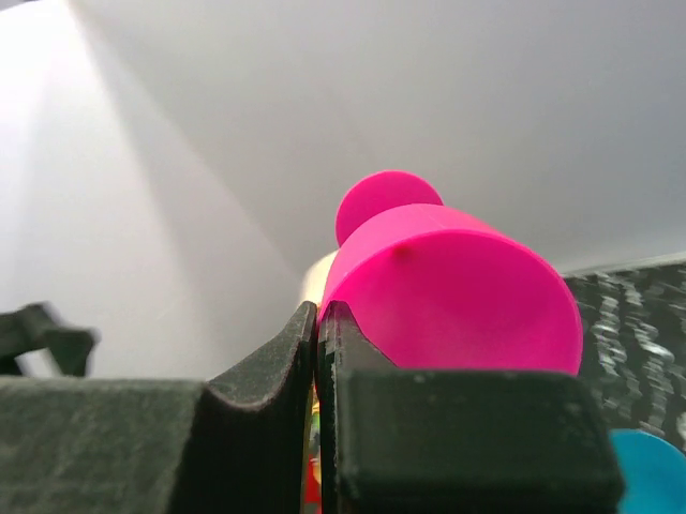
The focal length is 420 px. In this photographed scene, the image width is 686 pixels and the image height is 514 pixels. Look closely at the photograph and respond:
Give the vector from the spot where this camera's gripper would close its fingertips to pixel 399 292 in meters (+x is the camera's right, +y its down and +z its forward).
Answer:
(0.034, -0.002, 0.049)

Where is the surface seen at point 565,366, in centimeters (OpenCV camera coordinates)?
(7.9, 3.7, 14.8)

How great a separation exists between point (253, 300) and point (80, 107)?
1.846 feet

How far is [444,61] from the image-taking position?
0.664 m

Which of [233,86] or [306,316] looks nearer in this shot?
[306,316]

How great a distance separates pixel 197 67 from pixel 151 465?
967 mm

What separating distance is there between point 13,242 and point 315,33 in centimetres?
64.7

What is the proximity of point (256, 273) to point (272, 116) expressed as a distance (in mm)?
409

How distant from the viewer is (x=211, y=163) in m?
1.027

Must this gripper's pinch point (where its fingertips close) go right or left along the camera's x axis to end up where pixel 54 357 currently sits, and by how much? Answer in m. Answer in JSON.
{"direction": "left", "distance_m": 0.274}

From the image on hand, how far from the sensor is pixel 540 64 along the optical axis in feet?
1.988

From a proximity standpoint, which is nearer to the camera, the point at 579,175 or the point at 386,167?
the point at 579,175

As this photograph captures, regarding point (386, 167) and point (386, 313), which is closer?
point (386, 313)

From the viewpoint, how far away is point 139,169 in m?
0.920

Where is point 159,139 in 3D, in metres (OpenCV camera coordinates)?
(-0.424, -0.279, 0.963)

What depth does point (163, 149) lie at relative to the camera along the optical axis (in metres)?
0.966

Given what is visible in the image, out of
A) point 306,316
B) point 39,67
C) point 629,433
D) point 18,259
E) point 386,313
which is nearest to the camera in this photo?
point 306,316

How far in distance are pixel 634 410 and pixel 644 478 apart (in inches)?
7.50

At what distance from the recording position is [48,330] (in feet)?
1.334

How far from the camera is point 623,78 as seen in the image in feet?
1.875

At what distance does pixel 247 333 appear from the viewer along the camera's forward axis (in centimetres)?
104.8

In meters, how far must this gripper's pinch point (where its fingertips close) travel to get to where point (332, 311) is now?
0.023

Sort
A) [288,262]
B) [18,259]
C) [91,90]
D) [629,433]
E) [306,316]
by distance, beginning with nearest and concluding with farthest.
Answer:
[306,316], [629,433], [18,259], [91,90], [288,262]

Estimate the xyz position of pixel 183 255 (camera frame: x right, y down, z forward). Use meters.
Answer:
(-0.365, -0.013, 0.961)

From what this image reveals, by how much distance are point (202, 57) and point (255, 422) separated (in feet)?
3.070

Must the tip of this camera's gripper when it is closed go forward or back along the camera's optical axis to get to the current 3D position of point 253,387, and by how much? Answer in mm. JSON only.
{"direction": "back", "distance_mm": 76}

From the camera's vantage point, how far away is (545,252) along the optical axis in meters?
0.796
